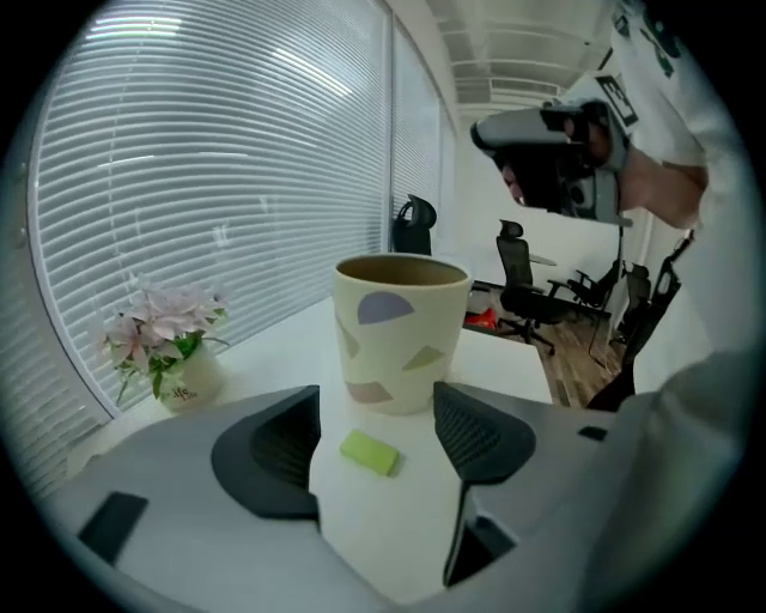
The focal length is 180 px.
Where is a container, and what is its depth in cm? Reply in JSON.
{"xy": [400, 346], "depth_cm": 17.8}
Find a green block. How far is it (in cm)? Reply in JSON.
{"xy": [368, 451], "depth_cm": 16.8}
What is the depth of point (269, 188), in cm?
34.0
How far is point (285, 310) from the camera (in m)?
0.457
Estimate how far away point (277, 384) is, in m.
0.260
